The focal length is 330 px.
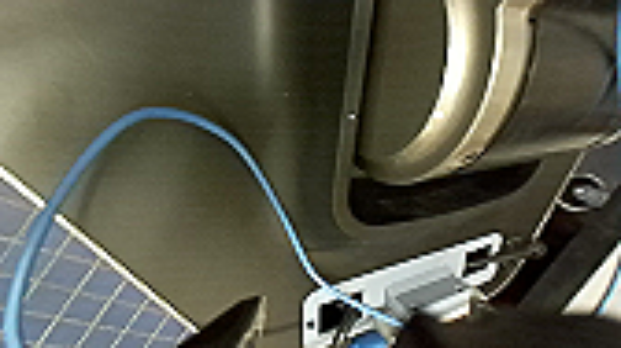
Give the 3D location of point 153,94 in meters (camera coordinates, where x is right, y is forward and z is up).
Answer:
(-0.075, 0.162, 0.043)

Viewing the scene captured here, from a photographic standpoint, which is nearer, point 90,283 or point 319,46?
point 319,46

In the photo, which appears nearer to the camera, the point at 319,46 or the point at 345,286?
the point at 319,46

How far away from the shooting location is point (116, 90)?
15.5cm

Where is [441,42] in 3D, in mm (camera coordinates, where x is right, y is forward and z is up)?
(55, 133, 57)

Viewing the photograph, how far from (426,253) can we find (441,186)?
0.199 ft

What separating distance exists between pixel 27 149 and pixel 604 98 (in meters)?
0.28

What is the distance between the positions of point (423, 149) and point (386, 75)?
41mm

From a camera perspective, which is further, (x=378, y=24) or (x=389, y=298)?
(x=389, y=298)

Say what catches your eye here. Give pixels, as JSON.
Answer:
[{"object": "blue cable", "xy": [238, 146]}]

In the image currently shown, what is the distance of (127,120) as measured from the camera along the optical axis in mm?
134

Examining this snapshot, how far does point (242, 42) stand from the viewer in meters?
0.17

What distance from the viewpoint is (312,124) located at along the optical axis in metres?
0.19

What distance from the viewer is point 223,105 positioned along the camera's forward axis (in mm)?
178

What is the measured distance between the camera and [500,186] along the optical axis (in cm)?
28.6

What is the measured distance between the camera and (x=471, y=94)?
0.13 m

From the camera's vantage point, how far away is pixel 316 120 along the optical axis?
188mm

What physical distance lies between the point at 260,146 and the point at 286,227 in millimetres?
54
